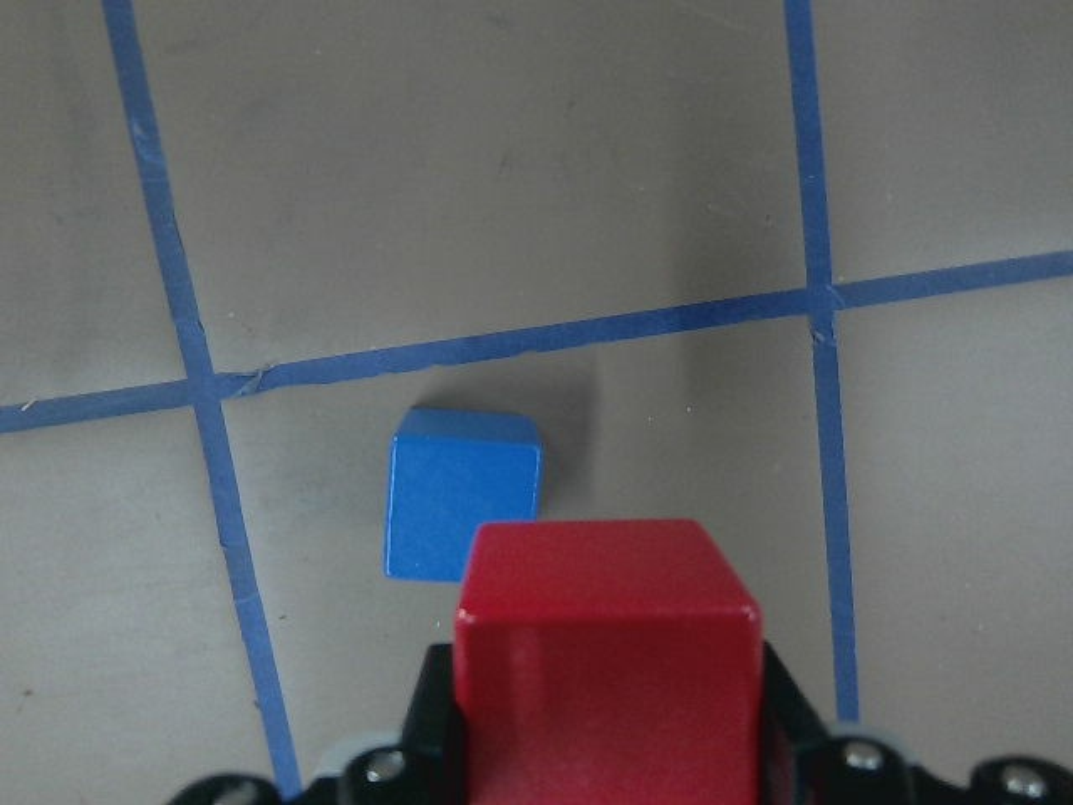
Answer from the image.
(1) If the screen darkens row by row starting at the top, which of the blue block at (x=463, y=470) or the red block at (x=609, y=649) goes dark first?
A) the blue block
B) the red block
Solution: A
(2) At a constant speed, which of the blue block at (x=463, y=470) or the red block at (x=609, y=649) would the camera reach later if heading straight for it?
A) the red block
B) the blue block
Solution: B
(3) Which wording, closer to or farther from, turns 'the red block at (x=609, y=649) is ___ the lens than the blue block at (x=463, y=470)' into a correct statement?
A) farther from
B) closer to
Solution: B
